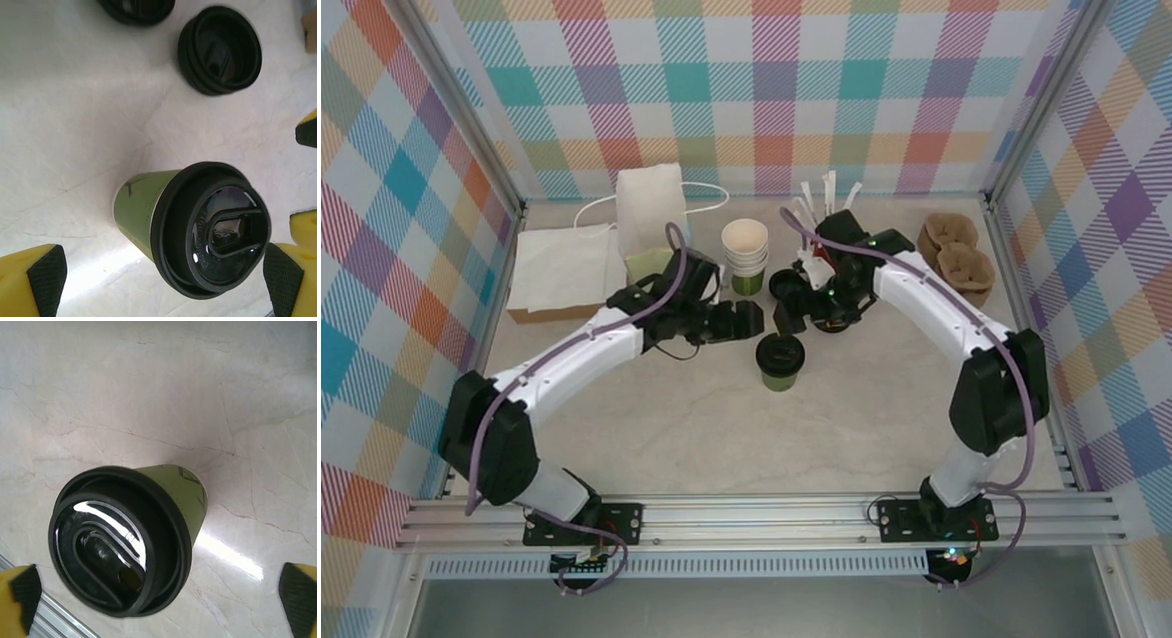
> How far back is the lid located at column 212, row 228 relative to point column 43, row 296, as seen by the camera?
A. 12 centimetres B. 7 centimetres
B. 7 centimetres
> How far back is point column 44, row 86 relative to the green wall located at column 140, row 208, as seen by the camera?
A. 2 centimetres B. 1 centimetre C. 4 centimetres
C. 4 centimetres
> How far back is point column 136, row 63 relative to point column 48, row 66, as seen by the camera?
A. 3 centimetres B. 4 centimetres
B. 4 centimetres
